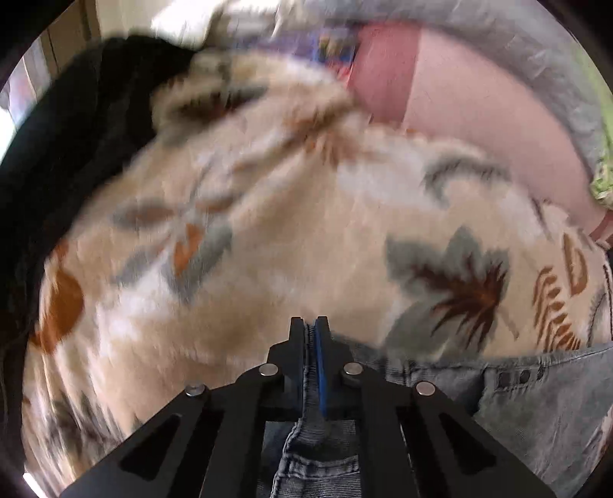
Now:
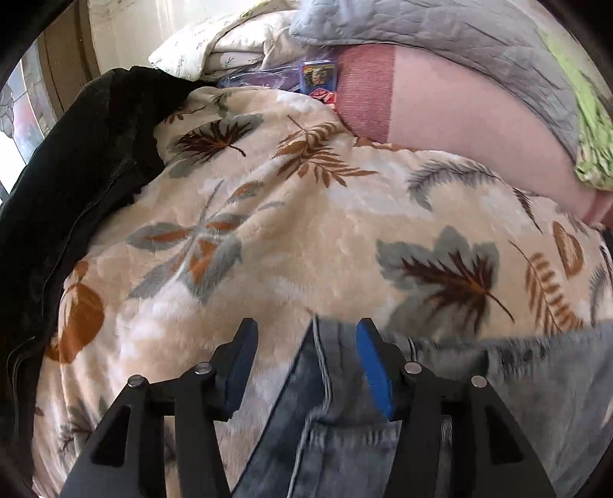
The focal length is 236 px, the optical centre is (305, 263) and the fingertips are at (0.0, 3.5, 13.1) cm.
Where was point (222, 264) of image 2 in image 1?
[209, 253]
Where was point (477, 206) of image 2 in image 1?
[493, 208]
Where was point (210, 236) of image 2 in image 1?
[199, 220]
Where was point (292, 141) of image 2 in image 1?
[300, 115]
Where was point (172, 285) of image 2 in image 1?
[153, 276]
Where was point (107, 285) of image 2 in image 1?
[87, 270]
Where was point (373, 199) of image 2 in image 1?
[385, 187]
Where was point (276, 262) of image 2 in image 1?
[272, 254]
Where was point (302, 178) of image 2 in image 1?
[308, 156]
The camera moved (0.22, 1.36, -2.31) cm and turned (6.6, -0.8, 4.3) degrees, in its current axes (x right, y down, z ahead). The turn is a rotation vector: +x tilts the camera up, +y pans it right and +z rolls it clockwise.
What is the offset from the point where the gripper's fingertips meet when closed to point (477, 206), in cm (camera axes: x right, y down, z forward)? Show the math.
Same point in image 1: (493, 208)
Lens distortion: too large to triangulate
Depth by eye ≈ 23.5 cm
Right of the camera ≈ 21.9 cm
Down from the camera ≈ -7.3 cm
From the fingertips = (right, down, depth) - fingertips = (21.9, -7.3, 23.5) - (0.0, 3.5, 13.1) = (21.9, -10.8, 10.4) cm
Between the fingers? no
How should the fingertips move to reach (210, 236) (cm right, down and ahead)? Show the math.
Same point in image 1: (199, 220)
Lens distortion: too large to triangulate
Depth by eye ≈ 17.8 cm
Right of the camera ≈ -7.6 cm
Down from the camera ≈ -2.1 cm
From the fingertips = (right, down, depth) - fingertips = (-7.6, -2.1, 17.8) - (0.0, 3.5, 13.1) = (-7.6, -5.6, 4.7) cm
Between the fingers? no
